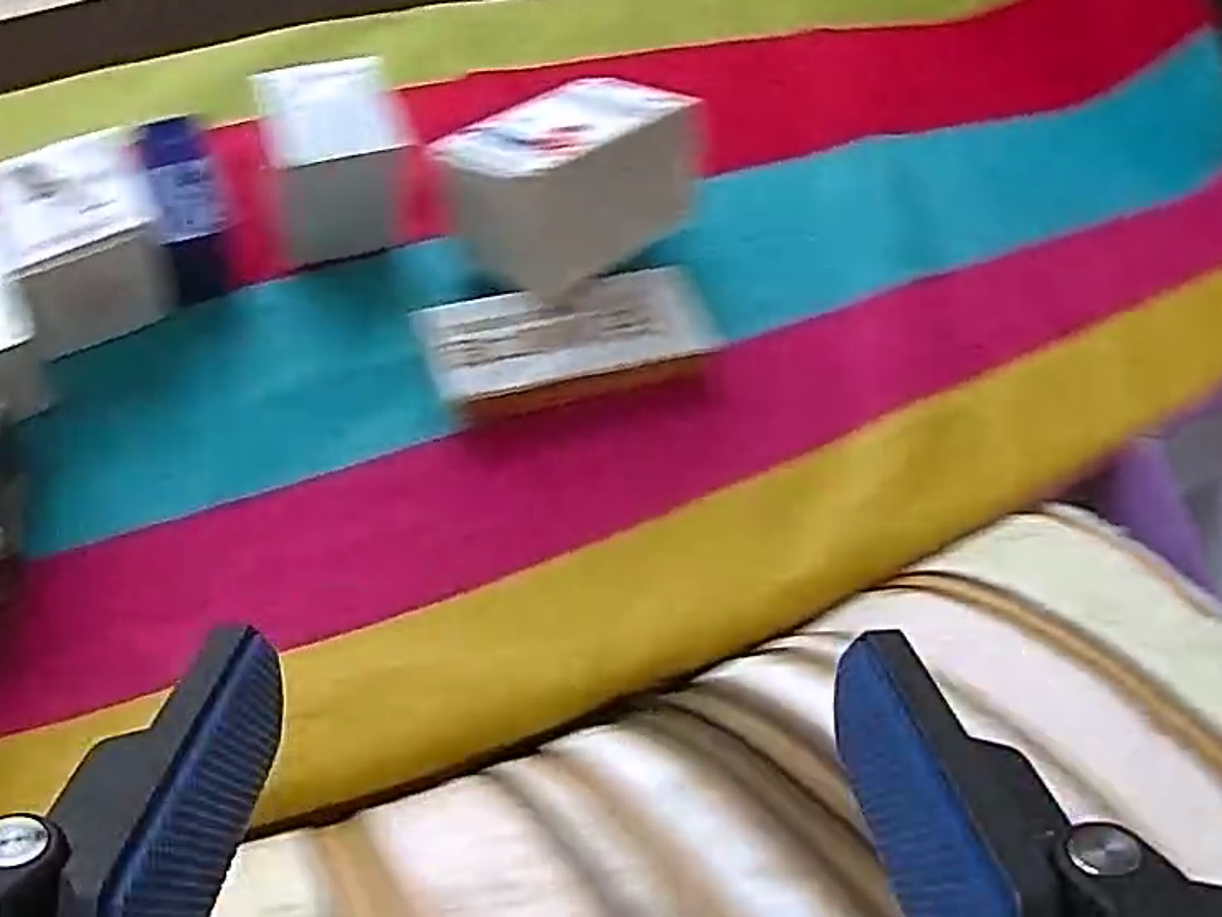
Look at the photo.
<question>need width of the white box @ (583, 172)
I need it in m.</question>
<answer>Approximately 0.055 metres.</answer>
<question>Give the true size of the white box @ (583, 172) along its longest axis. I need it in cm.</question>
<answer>Approximately 7.7 centimetres.</answer>
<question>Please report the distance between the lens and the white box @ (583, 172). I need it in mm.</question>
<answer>Approximately 270 millimetres.</answer>
